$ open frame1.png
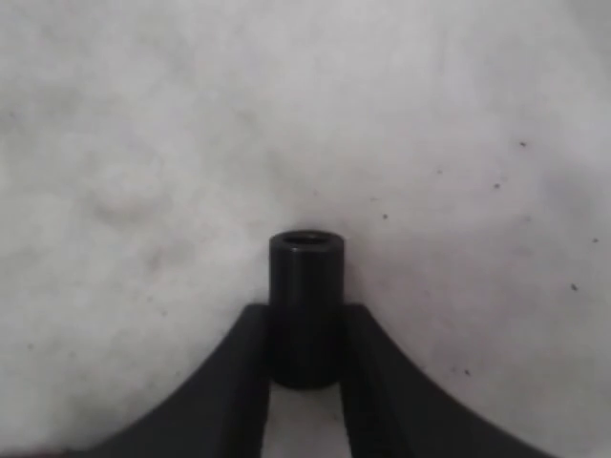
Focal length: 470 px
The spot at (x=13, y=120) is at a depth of 11.2 cm.
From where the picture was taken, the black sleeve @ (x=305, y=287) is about 10.5 cm away.
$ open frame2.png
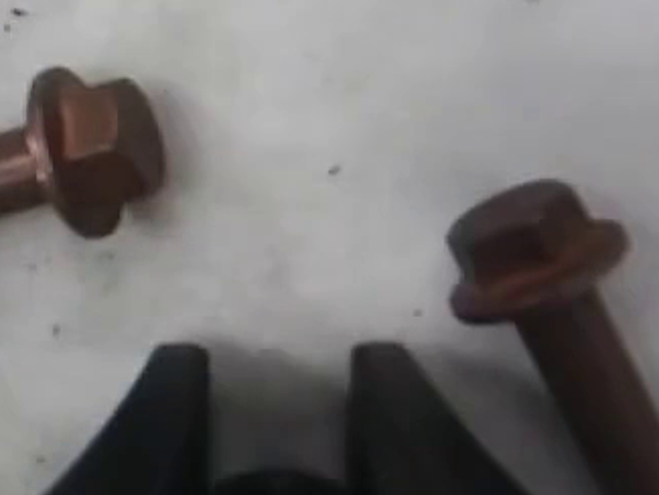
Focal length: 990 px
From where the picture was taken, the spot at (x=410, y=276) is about 11.8 cm away.
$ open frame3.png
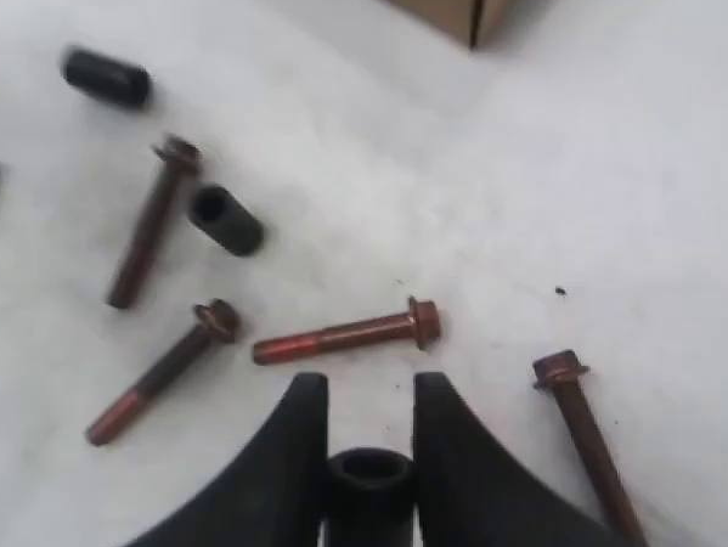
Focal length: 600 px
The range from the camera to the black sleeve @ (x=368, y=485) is 10.4 cm.
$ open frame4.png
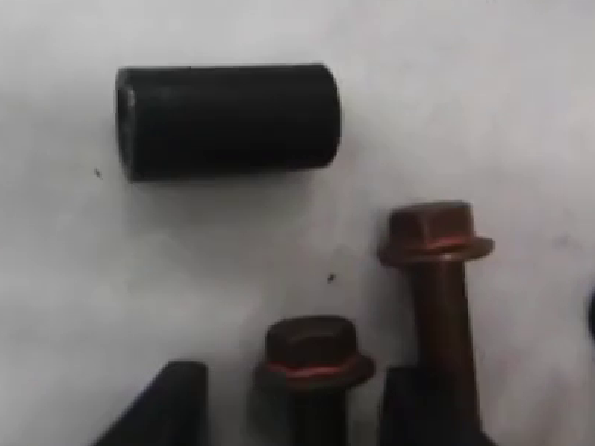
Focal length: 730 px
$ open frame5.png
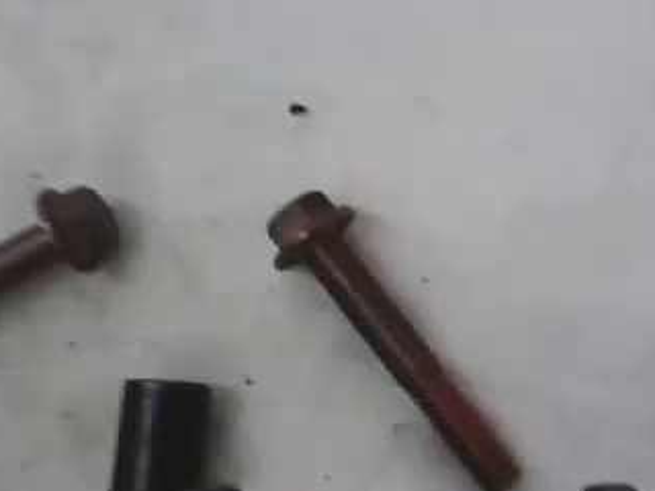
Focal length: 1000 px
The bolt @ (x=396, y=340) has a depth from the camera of 20.2 cm.
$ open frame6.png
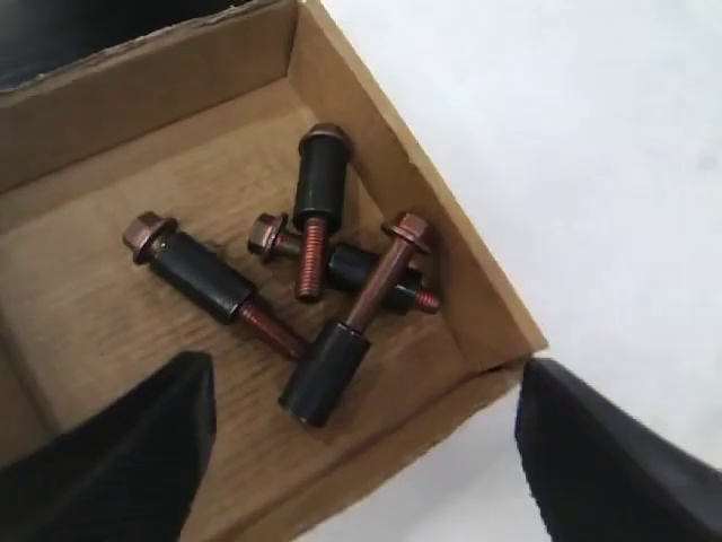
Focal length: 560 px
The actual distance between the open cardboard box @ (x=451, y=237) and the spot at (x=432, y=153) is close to 6.4 cm.
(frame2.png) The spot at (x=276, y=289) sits 11.9 cm from the camera.
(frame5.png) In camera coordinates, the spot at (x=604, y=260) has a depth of 20.6 cm.
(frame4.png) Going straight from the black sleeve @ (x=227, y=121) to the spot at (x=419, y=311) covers 4.5 cm.
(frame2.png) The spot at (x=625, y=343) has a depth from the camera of 11.8 cm.
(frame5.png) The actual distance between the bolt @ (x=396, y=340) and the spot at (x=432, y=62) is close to 6.4 cm.
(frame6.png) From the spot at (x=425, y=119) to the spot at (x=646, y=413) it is 14.7 cm.
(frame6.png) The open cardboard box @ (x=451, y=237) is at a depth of 18.5 cm.
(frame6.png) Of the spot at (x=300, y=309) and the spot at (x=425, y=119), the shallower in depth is the spot at (x=300, y=309).
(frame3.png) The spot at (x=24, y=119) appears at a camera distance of 27.4 cm.
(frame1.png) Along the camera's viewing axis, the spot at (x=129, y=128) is 11.2 cm out.
